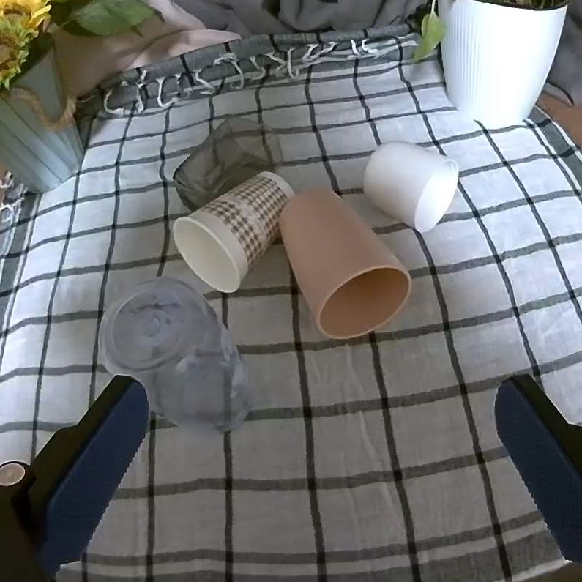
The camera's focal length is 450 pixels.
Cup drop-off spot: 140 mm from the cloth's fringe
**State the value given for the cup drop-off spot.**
The cup drop-off spot is given as 140 mm from the cloth's fringe.

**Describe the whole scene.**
Several cups, some opaque and some see-through, lie scattered on a pale cloth with dark grid lines and a fringed edge. Yellow flowers in a grey-green container stand at the upper left, and a ribbed white pot stands at the upper right. Two dark gripper fingers reach in from the lower left and lower right.

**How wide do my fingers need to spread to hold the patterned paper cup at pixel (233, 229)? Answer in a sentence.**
Measured across, the patterned paper cup at pixel (233, 229) comes to 5.9 centimetres.

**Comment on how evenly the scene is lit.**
The lighting is soft and fairly even, with no harsh shadows, though the image is a little dim.

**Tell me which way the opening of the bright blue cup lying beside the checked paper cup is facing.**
The cup beside the checked paper cup is not bright blue but a peachy tan, and its opening faces toward the camera and slightly to the right.

